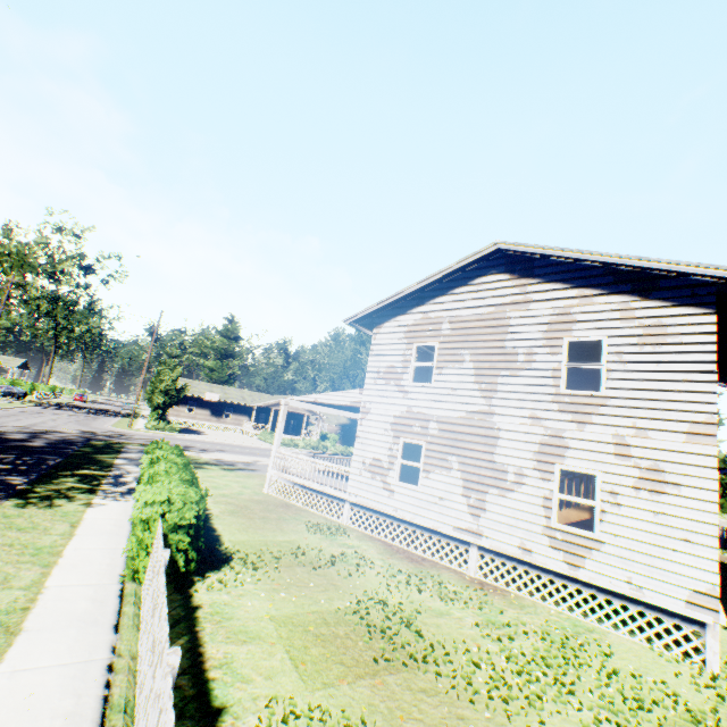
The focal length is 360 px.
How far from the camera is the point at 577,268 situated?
10547 mm

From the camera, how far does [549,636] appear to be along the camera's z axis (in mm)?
7547

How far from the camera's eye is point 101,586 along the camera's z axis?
645 centimetres

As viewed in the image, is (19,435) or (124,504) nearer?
(124,504)

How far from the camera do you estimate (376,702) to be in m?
4.91

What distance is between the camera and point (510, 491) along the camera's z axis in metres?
10.2

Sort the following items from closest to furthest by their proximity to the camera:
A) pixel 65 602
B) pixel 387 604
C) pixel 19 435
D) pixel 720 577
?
pixel 65 602 < pixel 387 604 < pixel 720 577 < pixel 19 435

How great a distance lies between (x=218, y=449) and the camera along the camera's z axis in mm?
30531

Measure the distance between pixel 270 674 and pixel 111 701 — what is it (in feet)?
6.30

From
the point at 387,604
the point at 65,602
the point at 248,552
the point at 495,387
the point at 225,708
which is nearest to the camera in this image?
the point at 225,708

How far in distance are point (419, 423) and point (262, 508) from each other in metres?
6.93

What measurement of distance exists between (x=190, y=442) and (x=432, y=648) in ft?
100

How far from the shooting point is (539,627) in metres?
7.84

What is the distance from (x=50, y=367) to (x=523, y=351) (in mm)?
84518

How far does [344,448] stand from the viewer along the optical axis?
47094 millimetres

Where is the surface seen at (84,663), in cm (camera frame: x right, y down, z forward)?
(-353, 381, 461)

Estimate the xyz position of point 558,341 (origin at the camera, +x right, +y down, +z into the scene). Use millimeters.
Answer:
(5577, -634, 10406)

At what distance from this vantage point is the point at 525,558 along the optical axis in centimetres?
953

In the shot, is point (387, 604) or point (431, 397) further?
point (431, 397)

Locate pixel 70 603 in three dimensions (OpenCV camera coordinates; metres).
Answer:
(-4.67, 3.84, 5.81)

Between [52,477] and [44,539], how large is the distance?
652 centimetres

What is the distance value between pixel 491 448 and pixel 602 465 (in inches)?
110
